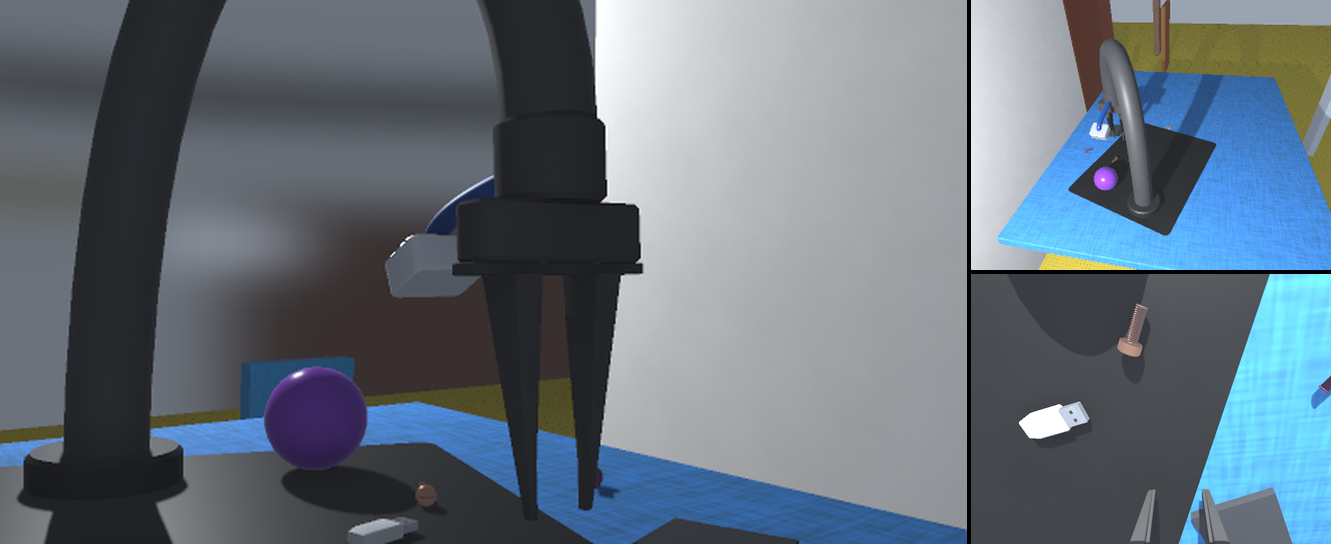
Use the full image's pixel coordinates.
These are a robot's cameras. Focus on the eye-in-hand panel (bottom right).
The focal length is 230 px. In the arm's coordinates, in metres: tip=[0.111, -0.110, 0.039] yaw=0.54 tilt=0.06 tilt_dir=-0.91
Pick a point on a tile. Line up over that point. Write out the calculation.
Tile: at (1250, 524)
Where the gripper would land: (1178, 477)
Offset right in the image ≈ 0.055 m
Offset up in the image ≈ -0.043 m
Image right, in the arm's axes = (cos(yaw), sin(yaw)) = (cos(0.54), sin(0.54)) = (0.858, 0.514)
Image up, in the arm's axes = (-sin(yaw), cos(yaw)) = (-0.514, 0.858)
Move = offset right * image right + offset up * image up = 0.055 * (0.858, 0.514) + (-0.043) * (-0.514, 0.858) = (0.069, -0.009) m
New position = tip + move = (0.111, -0.110) + (0.069, -0.009) = (0.180, -0.119) m
Distance to move = sqrt(0.069^2 + (-0.009)^2) = 0.070 m
Lined up before the move (within 0.02 m)? 0.070 >= 0.02, so no
